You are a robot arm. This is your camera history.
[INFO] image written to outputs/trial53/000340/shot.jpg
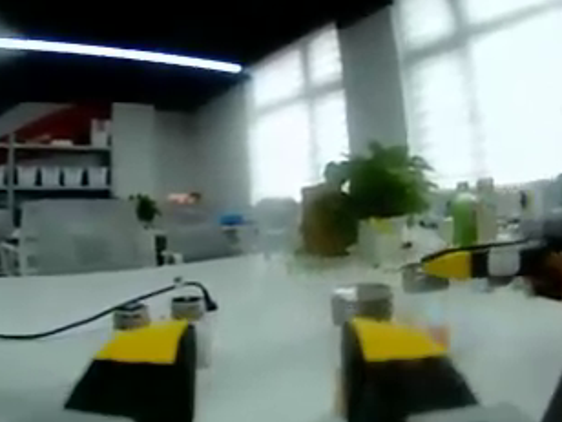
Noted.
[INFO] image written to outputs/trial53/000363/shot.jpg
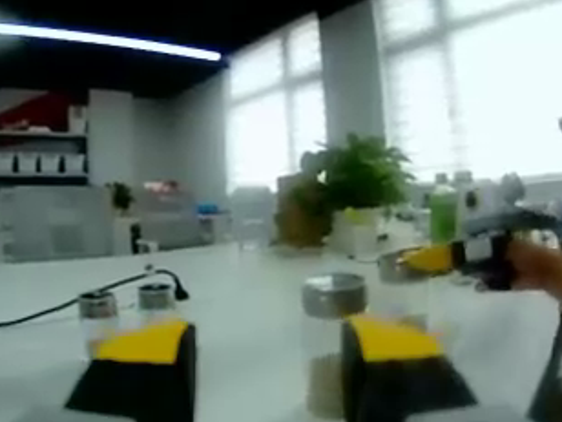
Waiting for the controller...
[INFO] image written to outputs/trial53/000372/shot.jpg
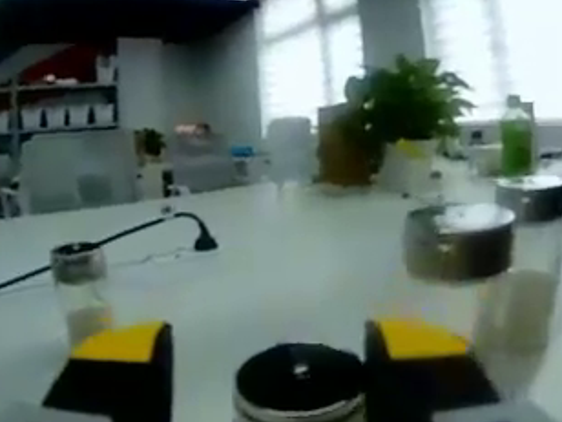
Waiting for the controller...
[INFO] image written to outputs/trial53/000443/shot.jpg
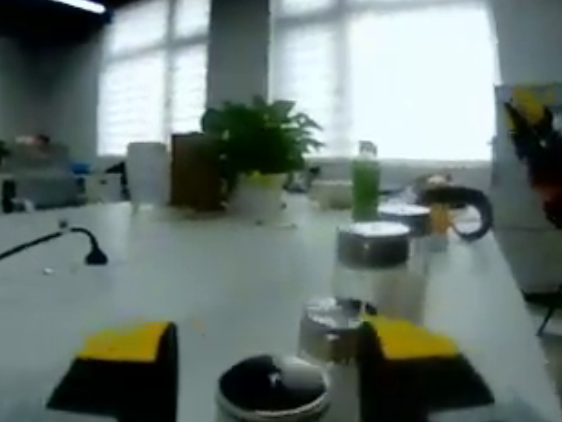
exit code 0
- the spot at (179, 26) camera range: 3.4 metres.
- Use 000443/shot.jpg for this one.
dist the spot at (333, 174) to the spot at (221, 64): 1.4 metres.
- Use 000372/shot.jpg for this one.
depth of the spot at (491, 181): 0.9 metres.
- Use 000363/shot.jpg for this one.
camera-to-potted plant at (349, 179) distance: 1.1 metres.
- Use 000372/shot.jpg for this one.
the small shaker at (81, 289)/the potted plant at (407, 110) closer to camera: The small shaker.
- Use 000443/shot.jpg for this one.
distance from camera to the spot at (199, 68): 3.3 metres.
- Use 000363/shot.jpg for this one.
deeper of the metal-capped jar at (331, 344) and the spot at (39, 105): The spot at (39, 105).
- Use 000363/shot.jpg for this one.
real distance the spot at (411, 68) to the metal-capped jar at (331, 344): 2.8 metres.
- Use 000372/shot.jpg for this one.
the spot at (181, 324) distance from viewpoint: 0.3 metres.
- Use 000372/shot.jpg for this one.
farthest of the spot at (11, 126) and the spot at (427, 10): The spot at (11, 126).
